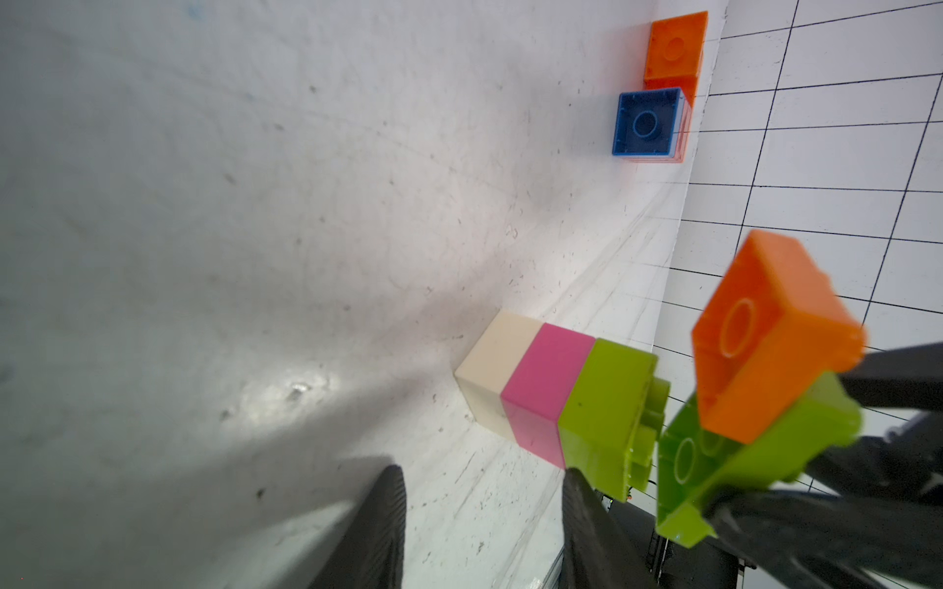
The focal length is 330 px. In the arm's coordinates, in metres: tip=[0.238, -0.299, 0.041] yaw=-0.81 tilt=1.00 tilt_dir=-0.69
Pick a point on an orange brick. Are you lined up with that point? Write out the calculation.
Orange brick: at (777, 332)
Going straight down, the gripper lands at: (426, 446)
Error right in the image: about 0.010 m
Error up in the image: about 0.055 m
Image right, in the arm's axes = (cos(yaw), sin(yaw)) = (cos(-0.81), sin(-0.81)) = (0.689, -0.724)
Image up, in the arm's axes = (-sin(yaw), cos(yaw)) = (0.724, 0.689)
Move = error right * image right + error up * image up = 0.010 * (0.689, -0.724) + 0.055 * (0.724, 0.689) = (0.047, 0.031) m
Goal = tip + move = (0.238, -0.299) + (0.047, 0.031) = (0.285, -0.268) m
Length of the move = sqrt(0.047^2 + 0.031^2) = 0.056 m
Lined up (within 0.02 m)? 0.056 >= 0.02, so no
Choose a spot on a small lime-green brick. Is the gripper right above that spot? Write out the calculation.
Small lime-green brick: at (610, 422)
Going straight down, the gripper lands at: (426, 446)
Error right in the image: about 0.021 m
Error up in the image: about 0.017 m
Image right, in the arm's axes = (cos(yaw), sin(yaw)) = (cos(-0.81), sin(-0.81)) = (0.689, -0.724)
Image up, in the arm's axes = (-sin(yaw), cos(yaw)) = (0.724, 0.689)
Move = error right * image right + error up * image up = 0.021 * (0.689, -0.724) + 0.017 * (0.724, 0.689) = (0.027, -0.003) m
Goal = tip + move = (0.238, -0.299) + (0.027, -0.003) = (0.265, -0.302) m
Length of the move = sqrt(0.027^2 + (-0.003)^2) = 0.027 m
Lined up (within 0.02 m)? 0.027 >= 0.02, so no
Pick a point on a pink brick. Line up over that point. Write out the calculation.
Pink brick: at (535, 393)
Going straight down, the gripper lands at: (426, 446)
Error right in the image: about 0.020 m
Error up in the image: about 0.018 m
Image right, in the arm's axes = (cos(yaw), sin(yaw)) = (cos(-0.81), sin(-0.81)) = (0.689, -0.724)
Image up, in the arm's axes = (-sin(yaw), cos(yaw)) = (0.724, 0.689)
Move = error right * image right + error up * image up = 0.020 * (0.689, -0.724) + 0.018 * (0.724, 0.689) = (0.027, -0.002) m
Goal = tip + move = (0.238, -0.299) + (0.027, -0.002) = (0.265, -0.301) m
Length of the move = sqrt(0.027^2 + (-0.002)^2) = 0.027 m
Lined up already (within 0.02 m)? 0.027 >= 0.02, so no
